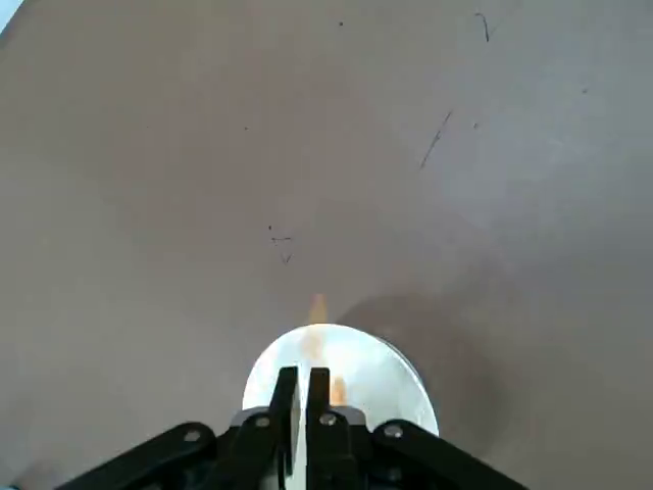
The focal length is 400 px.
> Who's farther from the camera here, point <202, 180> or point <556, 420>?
Point <202, 180> is further away.
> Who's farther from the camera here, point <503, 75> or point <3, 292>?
Point <3, 292> is further away.
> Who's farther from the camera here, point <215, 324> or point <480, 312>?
Point <215, 324> is further away.
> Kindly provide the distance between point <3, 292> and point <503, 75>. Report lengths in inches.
roughly 20.0 inches
